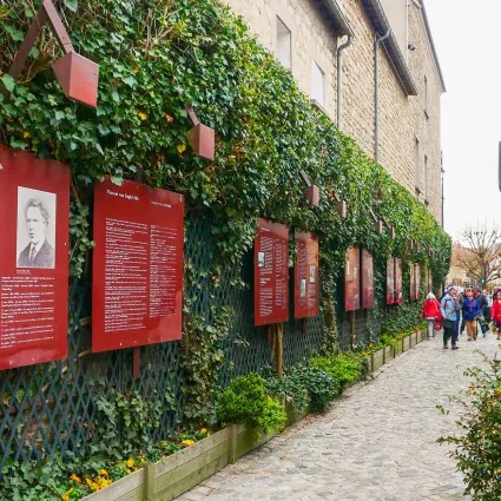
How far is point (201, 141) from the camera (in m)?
5.391
